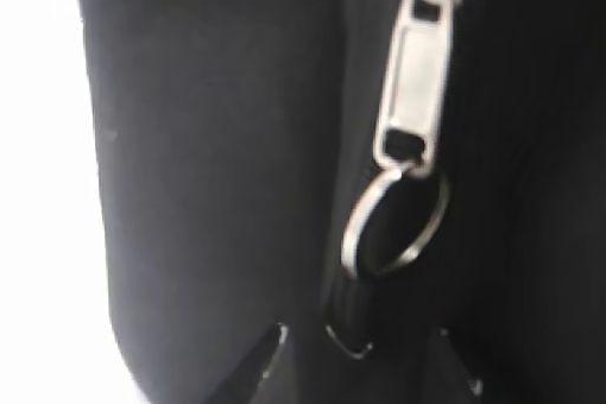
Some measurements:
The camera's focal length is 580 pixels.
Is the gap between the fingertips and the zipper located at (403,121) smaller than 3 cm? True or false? False
